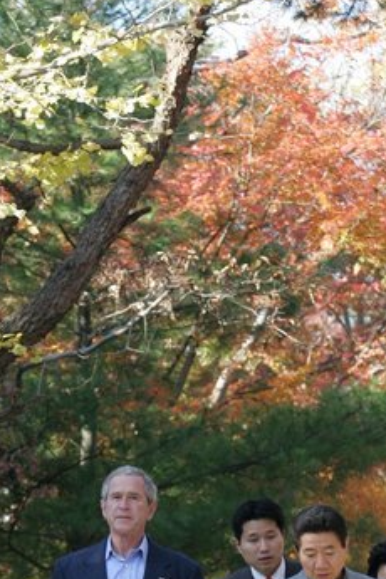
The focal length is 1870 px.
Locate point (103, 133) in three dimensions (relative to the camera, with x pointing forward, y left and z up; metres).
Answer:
(16.25, 0.78, 1.35)

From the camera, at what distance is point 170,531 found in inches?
637

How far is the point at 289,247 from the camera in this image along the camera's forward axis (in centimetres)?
1917

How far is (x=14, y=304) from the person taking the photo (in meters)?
19.0

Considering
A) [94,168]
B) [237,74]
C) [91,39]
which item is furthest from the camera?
[237,74]

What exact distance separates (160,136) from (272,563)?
6.04 meters

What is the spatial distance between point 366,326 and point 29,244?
5.43 meters

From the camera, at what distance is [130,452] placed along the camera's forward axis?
17.2m

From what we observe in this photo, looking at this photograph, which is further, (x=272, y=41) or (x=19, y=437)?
(x=272, y=41)

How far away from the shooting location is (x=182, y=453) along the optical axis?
56.2 ft

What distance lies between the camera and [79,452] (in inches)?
705

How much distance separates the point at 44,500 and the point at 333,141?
5552 mm

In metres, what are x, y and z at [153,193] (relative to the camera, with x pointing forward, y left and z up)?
(18.61, 0.39, 0.95)

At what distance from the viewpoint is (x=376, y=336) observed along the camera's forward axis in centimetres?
2099

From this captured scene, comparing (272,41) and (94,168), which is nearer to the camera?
(94,168)

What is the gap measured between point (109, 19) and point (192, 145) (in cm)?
359

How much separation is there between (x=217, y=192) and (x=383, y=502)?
373 cm

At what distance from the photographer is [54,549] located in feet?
58.2

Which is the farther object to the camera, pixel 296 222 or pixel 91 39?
pixel 296 222

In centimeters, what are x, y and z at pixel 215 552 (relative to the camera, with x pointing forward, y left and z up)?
(1708, -21, -242)

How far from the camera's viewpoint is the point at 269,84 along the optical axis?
2017cm

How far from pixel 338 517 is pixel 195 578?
58 cm

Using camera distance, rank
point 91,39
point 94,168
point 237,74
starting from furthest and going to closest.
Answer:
point 237,74
point 94,168
point 91,39
